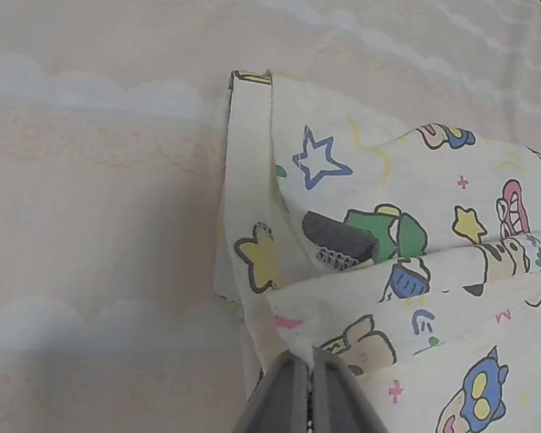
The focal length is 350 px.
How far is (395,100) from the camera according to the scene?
18.2 centimetres

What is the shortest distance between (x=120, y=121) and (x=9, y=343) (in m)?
0.078

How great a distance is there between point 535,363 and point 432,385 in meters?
0.097

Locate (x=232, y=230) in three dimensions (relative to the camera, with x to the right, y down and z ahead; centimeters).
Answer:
(-1.3, 0.5, 12.0)

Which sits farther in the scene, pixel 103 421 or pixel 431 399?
pixel 431 399

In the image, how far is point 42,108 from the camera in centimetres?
10.5

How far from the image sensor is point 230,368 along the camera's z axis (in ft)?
0.365

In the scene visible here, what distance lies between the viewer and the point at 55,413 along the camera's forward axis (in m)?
0.087

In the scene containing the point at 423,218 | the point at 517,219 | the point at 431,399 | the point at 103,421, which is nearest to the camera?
the point at 103,421

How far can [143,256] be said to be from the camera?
0.110 m

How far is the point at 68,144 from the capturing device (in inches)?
4.21

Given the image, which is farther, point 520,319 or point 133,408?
point 520,319

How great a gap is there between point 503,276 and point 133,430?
5.90 inches

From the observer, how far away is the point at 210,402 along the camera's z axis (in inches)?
4.16

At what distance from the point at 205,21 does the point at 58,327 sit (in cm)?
13.0

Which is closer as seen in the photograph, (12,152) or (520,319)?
(12,152)

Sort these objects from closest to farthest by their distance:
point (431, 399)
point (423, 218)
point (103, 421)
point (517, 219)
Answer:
point (103, 421)
point (431, 399)
point (423, 218)
point (517, 219)

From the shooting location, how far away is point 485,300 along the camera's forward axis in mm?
130

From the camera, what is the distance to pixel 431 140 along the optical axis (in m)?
0.161

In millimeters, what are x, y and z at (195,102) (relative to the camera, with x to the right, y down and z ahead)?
(-29, -42, 130)

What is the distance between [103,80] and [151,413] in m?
0.110

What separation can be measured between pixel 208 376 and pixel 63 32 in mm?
131

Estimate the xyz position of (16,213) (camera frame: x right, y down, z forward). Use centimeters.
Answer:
(-7.7, 0.1, 9.6)
